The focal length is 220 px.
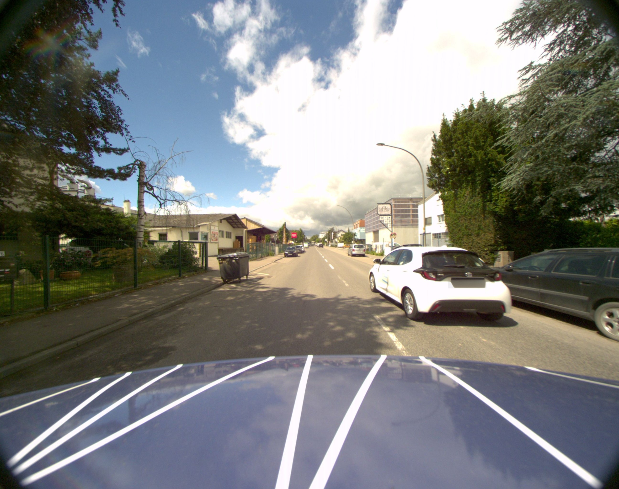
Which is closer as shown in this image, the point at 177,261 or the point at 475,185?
the point at 177,261

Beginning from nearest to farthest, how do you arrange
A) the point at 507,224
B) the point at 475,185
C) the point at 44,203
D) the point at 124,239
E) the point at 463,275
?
the point at 463,275, the point at 44,203, the point at 507,224, the point at 475,185, the point at 124,239

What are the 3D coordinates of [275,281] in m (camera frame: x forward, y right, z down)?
(10.22, -1.64, 1.63)

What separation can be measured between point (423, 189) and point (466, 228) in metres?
5.93

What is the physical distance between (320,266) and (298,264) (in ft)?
9.32

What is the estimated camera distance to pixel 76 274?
32.4 ft

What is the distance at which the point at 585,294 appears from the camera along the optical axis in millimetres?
3740

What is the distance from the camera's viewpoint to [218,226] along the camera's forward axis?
30.2 m

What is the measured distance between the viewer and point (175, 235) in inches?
1009

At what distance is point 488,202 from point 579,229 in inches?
223

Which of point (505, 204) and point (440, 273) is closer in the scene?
point (440, 273)

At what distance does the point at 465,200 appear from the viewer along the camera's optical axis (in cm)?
1131

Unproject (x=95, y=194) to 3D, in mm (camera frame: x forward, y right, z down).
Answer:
(28884, -28583, -6916)

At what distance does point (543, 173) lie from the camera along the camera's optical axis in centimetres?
616

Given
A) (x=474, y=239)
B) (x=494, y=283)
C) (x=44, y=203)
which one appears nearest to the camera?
(x=494, y=283)

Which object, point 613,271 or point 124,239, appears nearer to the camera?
point 613,271

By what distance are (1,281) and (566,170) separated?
14.9 m

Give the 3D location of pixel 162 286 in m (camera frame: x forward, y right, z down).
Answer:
(8.68, -5.93, 1.59)

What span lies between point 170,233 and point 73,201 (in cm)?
1665

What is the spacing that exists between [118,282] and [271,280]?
584 centimetres

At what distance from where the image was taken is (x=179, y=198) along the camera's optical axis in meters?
11.1

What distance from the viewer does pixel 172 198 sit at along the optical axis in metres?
11.2

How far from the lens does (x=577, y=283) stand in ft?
13.0
